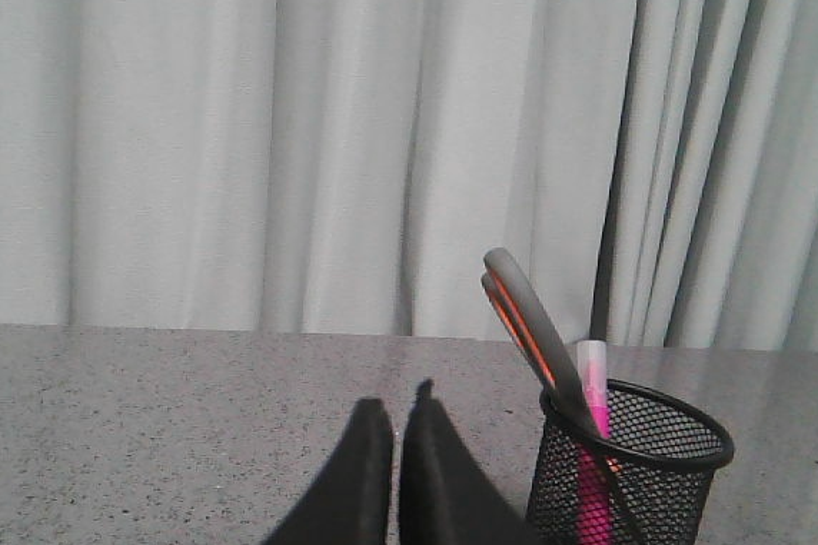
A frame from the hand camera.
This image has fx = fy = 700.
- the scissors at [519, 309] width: 19 mm.
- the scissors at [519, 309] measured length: 95 mm.
